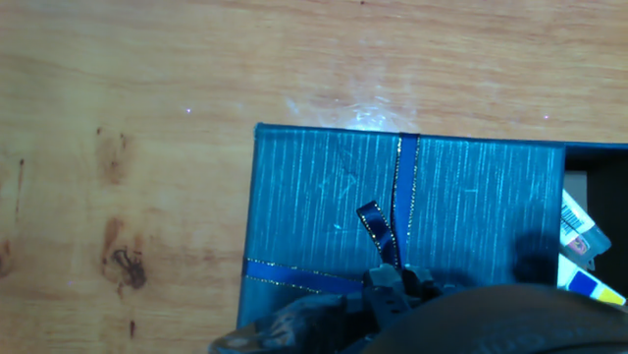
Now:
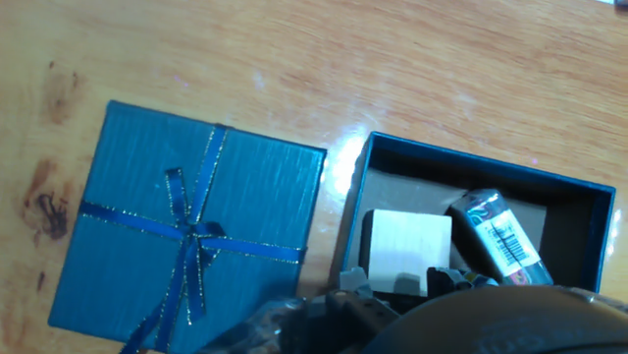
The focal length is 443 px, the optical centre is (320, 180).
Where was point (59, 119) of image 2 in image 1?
[116, 179]
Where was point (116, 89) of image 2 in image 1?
[163, 142]
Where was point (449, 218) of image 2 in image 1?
hidden
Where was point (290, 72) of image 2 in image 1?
[319, 92]
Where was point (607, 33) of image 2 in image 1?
out of view
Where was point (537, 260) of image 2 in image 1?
[592, 225]
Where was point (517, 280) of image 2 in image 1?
[576, 247]
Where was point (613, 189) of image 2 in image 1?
out of view
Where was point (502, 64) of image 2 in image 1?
[517, 44]
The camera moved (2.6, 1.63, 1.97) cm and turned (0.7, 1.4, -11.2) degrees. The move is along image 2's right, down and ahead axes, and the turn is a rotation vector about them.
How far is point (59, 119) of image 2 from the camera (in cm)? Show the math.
Same point in image 1: (116, 179)
Lens distortion: small
Without the rotation = (116, 179) rotated by (-0.7, -1.4, 11.2) degrees = (107, 143)
Disparity in x = 107 − 59 = 48 px
Pixels from centre = 107 − 320 = -213 px
Depth = (focal length × move right − pixels from centre × move ahead) ÷ disparity = (443 × 2.6 − (-213) × 1.97) ÷ 48 = (1151.8 − (-419.61)) ÷ 48 = 1571.41 ÷ 48 = 32.7 cm
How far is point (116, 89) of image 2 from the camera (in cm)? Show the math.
Same point in image 1: (163, 142)
Lens distortion: small
Without the rotation = (163, 142) rotated by (-0.7, -1.4, 11.2) degrees = (161, 116)
Disparity in x = 161 − 116 = 45 px
Pixels from centre = 161 − 320 = -159 px
Depth = (focal length × move right − pixels from centre × move ahead) ÷ disparity = (443 × 2.6 − (-159) × 1.97) ÷ 45 = (1151.8 − (-313.23)) ÷ 45 = 1465.03 ÷ 45 = 32.6 cm
